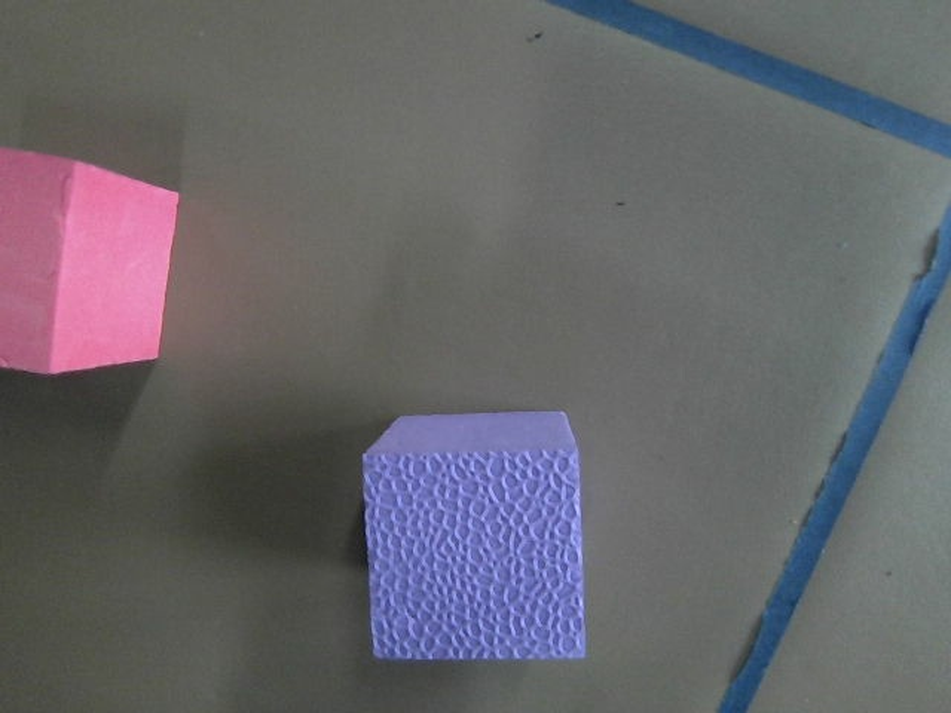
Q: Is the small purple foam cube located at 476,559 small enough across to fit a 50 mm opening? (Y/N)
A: N
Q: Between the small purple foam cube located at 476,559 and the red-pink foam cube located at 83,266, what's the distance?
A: around 145 mm
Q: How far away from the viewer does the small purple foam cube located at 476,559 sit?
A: around 197 mm
